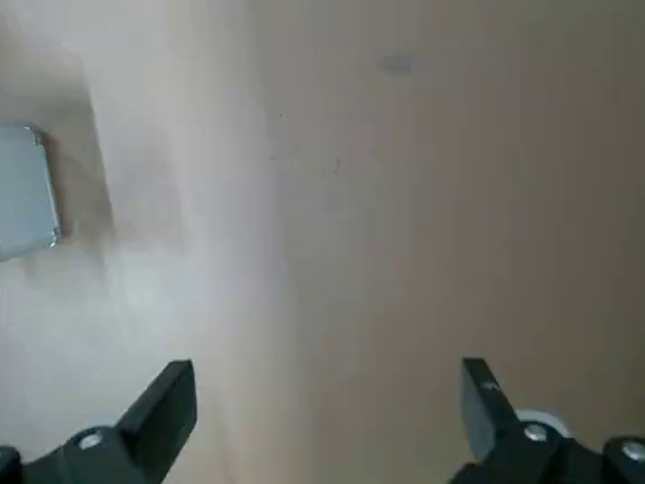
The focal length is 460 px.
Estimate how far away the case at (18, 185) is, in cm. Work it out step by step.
True size ≈ 16.5 cm
Opposite edges: (18, 125), (18, 255)
Apparent size = 255 - 125 = 130 px
Distance from the camera = focal length · true size / apparent size = 460 · 16.5 / 130 = 58.4 cm
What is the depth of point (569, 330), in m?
0.61
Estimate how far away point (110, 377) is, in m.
0.67
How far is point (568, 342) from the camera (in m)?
0.61
